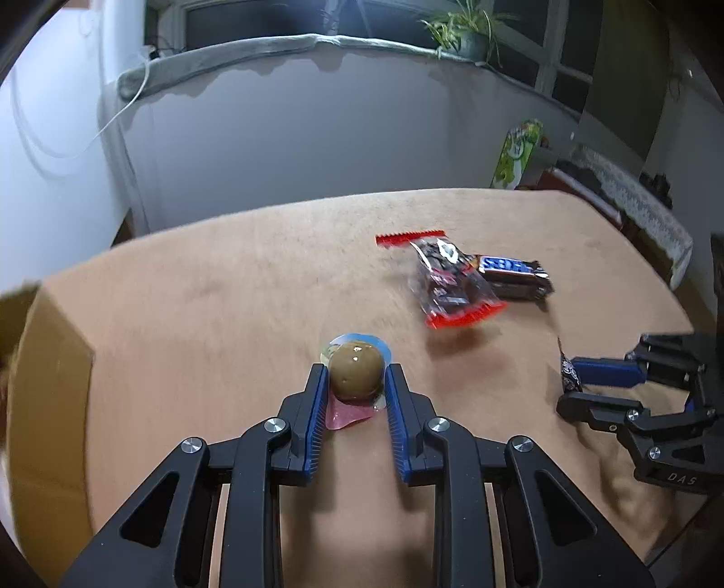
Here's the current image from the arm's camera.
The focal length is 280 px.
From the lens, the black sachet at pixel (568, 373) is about 12 centimetres away.
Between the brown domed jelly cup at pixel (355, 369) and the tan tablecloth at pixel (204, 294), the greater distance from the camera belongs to the tan tablecloth.
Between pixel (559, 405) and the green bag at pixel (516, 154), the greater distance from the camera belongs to the green bag at pixel (516, 154).
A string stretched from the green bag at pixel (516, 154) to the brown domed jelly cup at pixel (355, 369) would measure 94 centimetres.
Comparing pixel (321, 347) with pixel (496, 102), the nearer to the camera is pixel (321, 347).
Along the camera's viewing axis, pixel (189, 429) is 11 centimetres out.
